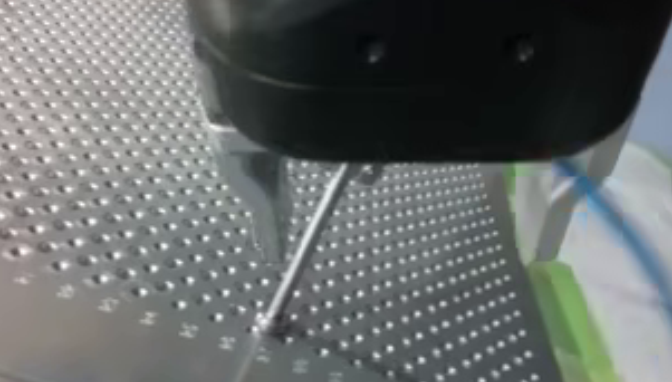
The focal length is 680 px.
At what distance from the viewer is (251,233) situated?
424 millimetres

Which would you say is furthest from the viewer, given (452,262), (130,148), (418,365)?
(452,262)

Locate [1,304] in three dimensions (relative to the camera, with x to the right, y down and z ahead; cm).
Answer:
(-15.0, 5.1, 30.8)

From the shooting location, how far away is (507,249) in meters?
0.543

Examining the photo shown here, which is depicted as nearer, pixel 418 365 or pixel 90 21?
pixel 418 365

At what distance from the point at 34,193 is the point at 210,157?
129mm

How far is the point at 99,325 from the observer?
0.320 m

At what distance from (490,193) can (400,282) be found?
20.5 cm

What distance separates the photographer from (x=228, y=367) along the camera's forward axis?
330mm

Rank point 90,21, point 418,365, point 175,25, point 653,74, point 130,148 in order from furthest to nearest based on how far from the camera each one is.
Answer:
point 653,74 → point 175,25 → point 90,21 → point 130,148 → point 418,365

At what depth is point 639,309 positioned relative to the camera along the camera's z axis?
1.813 ft

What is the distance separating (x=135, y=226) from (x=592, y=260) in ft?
1.310

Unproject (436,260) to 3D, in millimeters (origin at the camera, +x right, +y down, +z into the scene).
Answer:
(72, 50, 485)

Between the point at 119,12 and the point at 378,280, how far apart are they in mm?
354

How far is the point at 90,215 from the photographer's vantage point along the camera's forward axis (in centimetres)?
37.9

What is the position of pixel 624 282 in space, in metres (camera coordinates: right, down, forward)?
(0.250, 0.079, 0.581)

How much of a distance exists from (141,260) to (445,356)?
0.602 ft

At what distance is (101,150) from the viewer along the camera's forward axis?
43.3cm

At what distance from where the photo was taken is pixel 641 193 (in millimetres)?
833

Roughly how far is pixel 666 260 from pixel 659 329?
0.162 meters

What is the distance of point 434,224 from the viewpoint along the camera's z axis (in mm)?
528

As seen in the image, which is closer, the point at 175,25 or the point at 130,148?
the point at 130,148

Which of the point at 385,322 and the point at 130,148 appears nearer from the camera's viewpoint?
the point at 385,322
